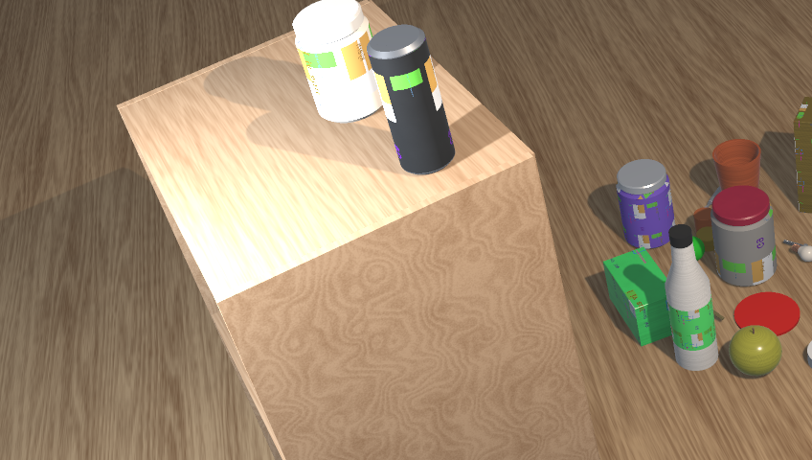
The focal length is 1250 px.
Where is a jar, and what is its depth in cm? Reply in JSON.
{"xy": [743, 236], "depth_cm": 181.1}
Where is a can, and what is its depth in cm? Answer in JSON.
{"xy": [411, 99], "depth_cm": 110.9}
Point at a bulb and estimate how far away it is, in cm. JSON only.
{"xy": [803, 252], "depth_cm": 187.5}
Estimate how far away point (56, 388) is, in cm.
207.5
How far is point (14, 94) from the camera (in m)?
2.964
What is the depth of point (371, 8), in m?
1.453
